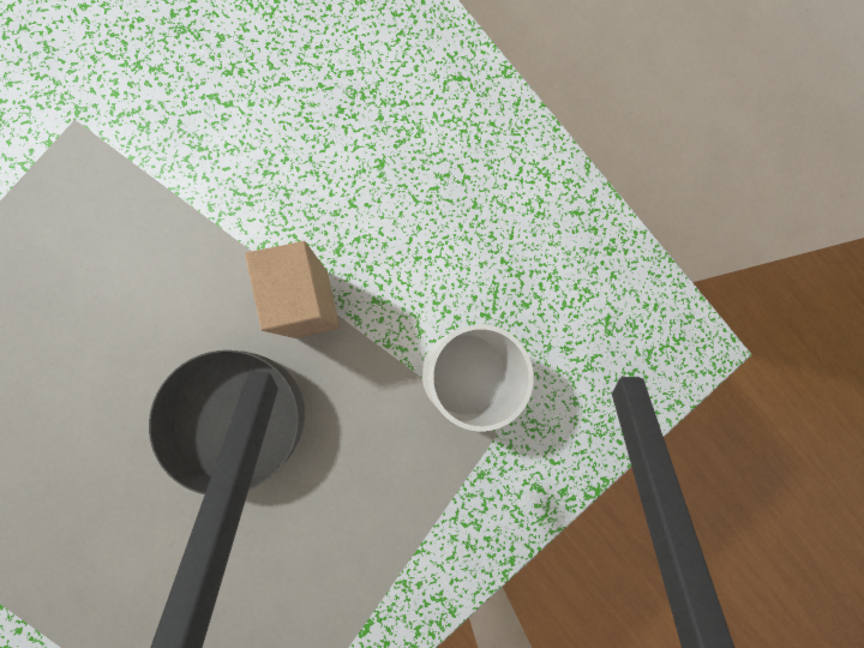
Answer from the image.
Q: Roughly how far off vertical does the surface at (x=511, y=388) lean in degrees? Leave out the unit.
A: 0
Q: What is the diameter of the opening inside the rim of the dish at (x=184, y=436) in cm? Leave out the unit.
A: 8.9
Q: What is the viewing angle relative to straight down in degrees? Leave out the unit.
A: 7
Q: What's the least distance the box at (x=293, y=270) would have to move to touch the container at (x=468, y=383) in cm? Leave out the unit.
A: 6.6
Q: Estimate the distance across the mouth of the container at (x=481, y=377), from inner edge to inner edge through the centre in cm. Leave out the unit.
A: 5.8
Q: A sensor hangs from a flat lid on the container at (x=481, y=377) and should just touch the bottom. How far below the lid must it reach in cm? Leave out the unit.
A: 6.2
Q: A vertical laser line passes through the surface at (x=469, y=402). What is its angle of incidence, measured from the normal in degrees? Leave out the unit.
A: 0
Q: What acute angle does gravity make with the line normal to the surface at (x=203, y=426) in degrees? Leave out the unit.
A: 0
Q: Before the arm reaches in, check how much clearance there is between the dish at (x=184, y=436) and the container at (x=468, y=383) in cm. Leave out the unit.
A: 8.4
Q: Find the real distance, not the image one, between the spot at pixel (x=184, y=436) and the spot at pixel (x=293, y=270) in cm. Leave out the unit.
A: 15.6
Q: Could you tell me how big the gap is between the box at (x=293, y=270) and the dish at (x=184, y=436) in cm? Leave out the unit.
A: 2.0
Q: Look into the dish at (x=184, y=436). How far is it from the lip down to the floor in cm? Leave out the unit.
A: 2.8
